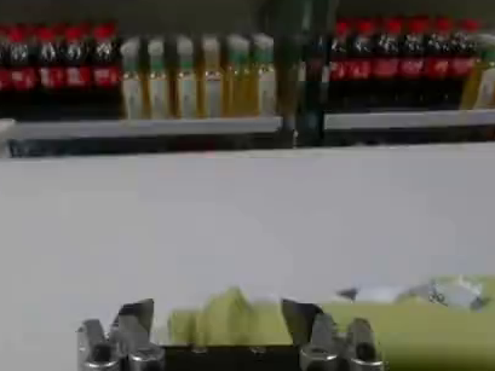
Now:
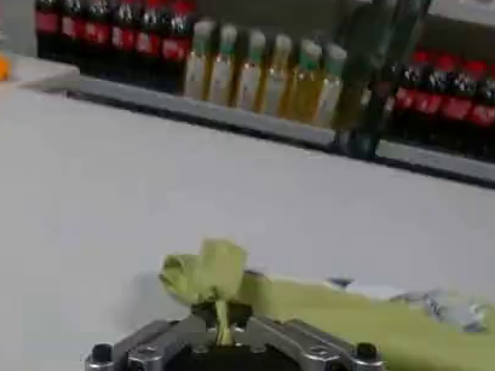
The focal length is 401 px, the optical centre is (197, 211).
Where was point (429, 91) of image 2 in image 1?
[357, 57]
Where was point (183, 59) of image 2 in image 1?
[117, 84]
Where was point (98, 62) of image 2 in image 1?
[33, 106]
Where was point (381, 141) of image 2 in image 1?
[327, 116]
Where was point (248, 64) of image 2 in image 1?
[182, 73]
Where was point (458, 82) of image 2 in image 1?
[381, 43]
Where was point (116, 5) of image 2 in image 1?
[37, 45]
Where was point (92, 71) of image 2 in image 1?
[30, 117]
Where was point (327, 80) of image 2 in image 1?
[261, 70]
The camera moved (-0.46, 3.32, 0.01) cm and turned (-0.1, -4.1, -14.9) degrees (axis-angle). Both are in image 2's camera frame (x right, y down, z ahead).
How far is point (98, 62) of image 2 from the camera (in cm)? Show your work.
Match in image 1: (33, 106)
Lens distortion: small
Without the rotation = (33, 106) rotated by (0.1, 4.1, 14.9) degrees = (97, 74)
Disparity in y = 74 − 62 = 12 px
Pixels from centre = 74 − 211 = -137 px
Depth = (focal length × move down − pixels from centre × move ahead) ÷ disparity = (401 × 3.32 − (-137) × 0.01) ÷ 12 = (1331.32 − (-1.37)) ÷ 12 = 1332.69 ÷ 12 = 111.1 cm
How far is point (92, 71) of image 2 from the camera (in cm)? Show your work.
Match in image 1: (30, 117)
Lens distortion: small
Without the rotation = (30, 117) rotated by (0.1, 4.1, 14.9) degrees = (91, 83)
Disparity in y = 83 − 71 = 12 px
Pixels from centre = 83 − 211 = -128 px
Depth = (focal length × move down − pixels from centre × move ahead) ÷ disparity = (401 × 3.32 − (-128) × 0.01) ÷ 12 = (1331.32 − (-1.28)) ÷ 12 = 1332.6 ÷ 12 = 111.0 cm
